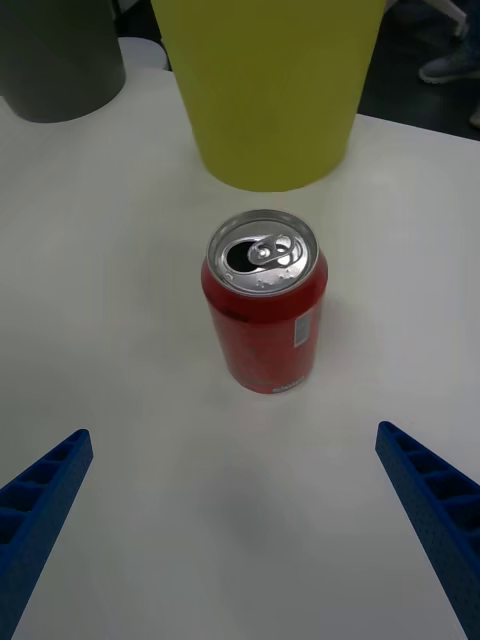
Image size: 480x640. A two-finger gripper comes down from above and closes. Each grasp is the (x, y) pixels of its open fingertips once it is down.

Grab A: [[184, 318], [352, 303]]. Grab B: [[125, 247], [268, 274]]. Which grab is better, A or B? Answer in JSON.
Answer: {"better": "A", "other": "finger_hits_object"}

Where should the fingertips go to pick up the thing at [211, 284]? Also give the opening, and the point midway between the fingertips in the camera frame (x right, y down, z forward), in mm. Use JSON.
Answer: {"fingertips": [[188, 296], [344, 285]], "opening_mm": 84, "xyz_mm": [16, -17, 211]}

